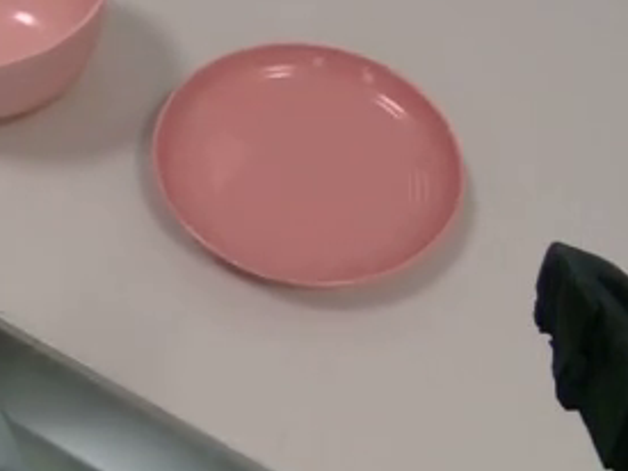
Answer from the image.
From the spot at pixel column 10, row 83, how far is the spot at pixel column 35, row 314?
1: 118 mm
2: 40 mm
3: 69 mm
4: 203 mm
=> 1
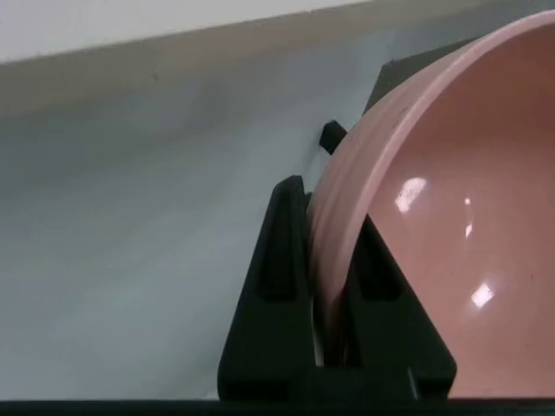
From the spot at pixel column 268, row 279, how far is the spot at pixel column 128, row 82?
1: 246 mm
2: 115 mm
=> 2
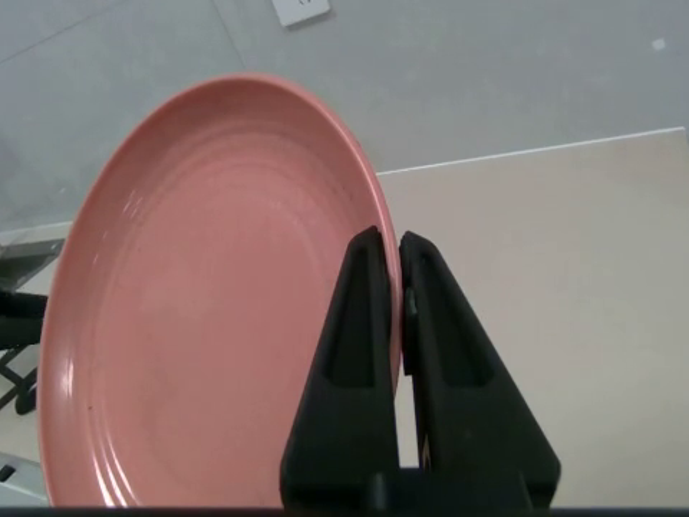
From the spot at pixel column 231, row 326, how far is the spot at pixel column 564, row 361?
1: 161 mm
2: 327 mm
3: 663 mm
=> 2
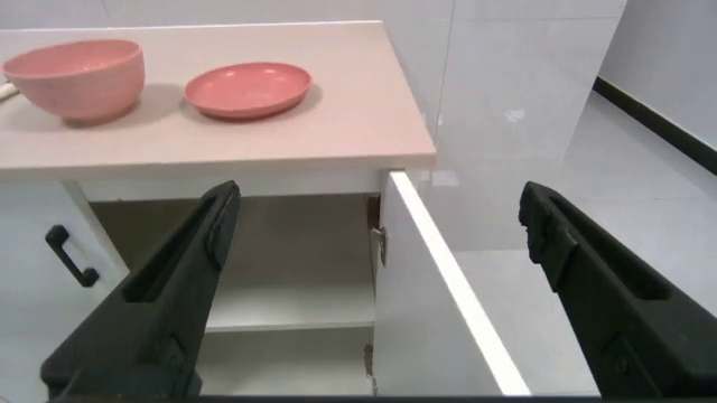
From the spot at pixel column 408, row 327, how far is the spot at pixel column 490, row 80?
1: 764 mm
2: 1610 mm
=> 1
